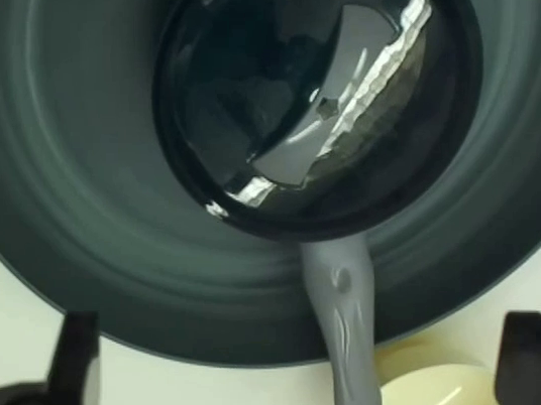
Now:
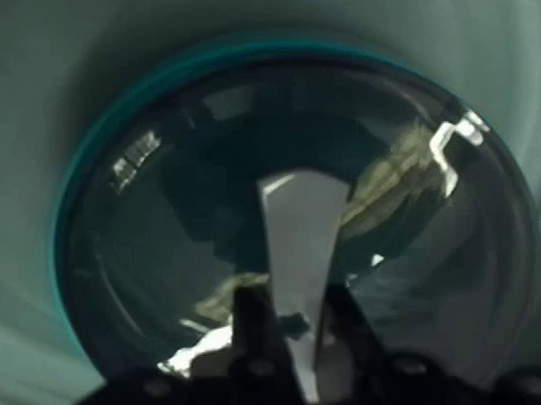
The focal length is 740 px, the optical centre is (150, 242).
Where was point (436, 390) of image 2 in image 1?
on the gripper
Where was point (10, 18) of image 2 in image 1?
out of view
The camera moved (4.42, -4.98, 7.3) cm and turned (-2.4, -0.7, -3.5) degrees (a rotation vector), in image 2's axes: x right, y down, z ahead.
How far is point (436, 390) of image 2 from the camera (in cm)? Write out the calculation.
Match in image 1: it moves with the camera, so can't triangulate
Estimated depth ≈ 12.0 cm
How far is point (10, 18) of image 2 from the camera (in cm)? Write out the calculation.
Match in image 1: out of view, so can't triangulate
Estimated depth ≈ 18.6 cm
